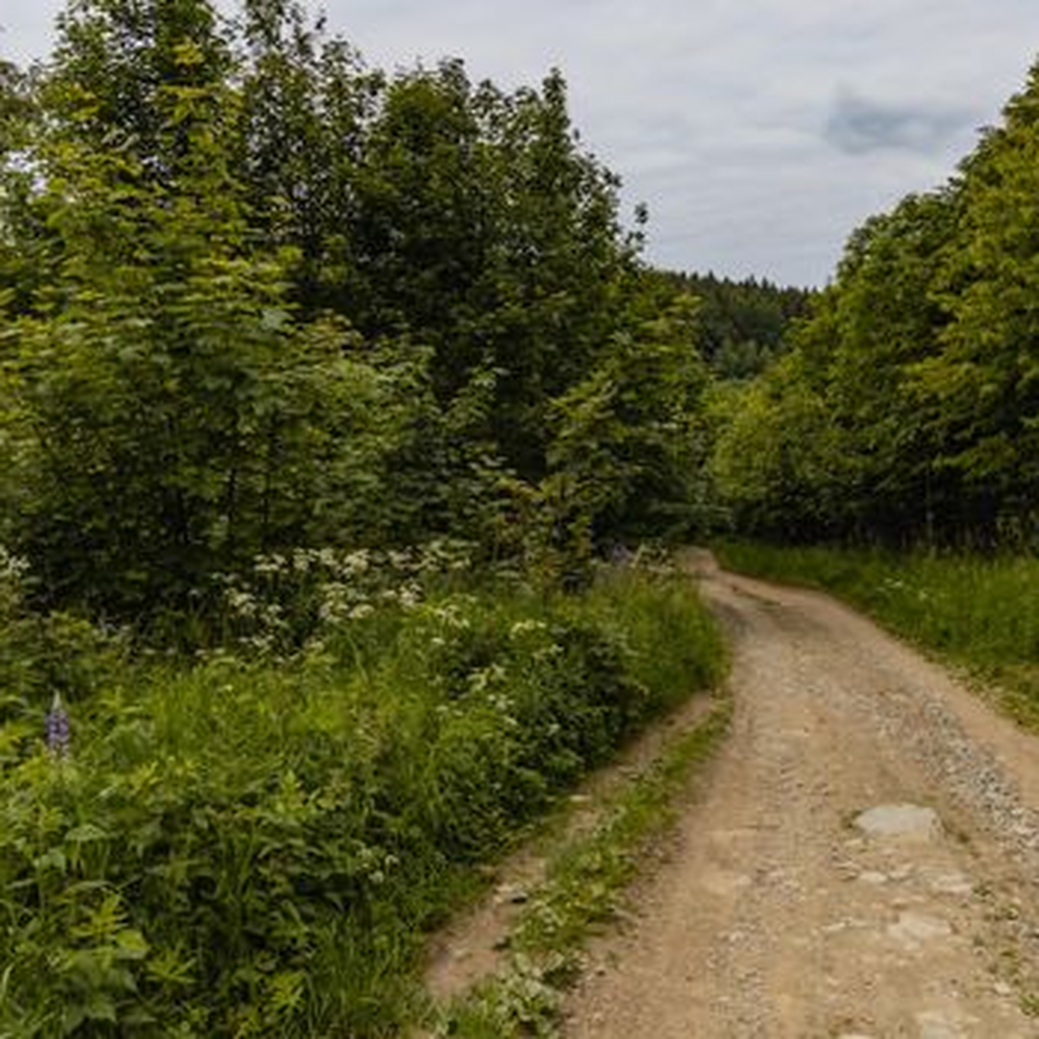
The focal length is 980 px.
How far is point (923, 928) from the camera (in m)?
5.129
